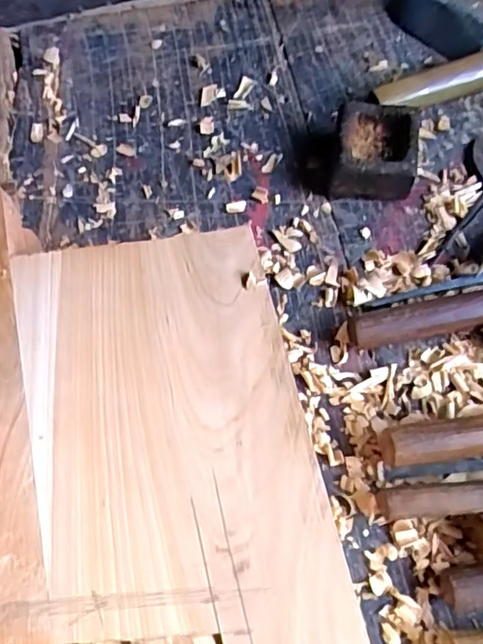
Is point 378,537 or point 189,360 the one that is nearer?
point 189,360

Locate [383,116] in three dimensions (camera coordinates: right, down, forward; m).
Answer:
(0.080, -0.115, 0.333)

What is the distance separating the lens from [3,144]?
36.4cm

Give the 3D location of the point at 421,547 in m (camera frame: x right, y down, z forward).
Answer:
(0.082, 0.104, 0.269)

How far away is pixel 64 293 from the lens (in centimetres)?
25.5

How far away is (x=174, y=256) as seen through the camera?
0.857ft

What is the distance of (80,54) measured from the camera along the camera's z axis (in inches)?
15.48

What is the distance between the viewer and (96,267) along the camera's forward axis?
25.9 centimetres

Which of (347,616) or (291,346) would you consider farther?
(291,346)

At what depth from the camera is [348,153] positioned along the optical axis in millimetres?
321

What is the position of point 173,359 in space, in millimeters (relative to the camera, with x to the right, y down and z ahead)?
(-28, 15, 240)

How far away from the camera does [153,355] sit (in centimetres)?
24.1

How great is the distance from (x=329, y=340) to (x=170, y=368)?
104 millimetres

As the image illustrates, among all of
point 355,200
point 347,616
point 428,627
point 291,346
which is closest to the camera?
point 347,616

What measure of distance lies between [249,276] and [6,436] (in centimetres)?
11.9

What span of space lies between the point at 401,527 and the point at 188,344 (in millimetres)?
130

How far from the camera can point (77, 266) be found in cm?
26.1

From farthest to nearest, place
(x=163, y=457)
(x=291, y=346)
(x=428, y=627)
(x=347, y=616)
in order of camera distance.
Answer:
1. (x=291, y=346)
2. (x=428, y=627)
3. (x=163, y=457)
4. (x=347, y=616)

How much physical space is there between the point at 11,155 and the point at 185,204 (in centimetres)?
11.4

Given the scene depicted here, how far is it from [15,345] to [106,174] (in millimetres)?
143

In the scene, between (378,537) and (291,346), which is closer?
(378,537)

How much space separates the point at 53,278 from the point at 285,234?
134 millimetres

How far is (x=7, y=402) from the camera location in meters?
0.235
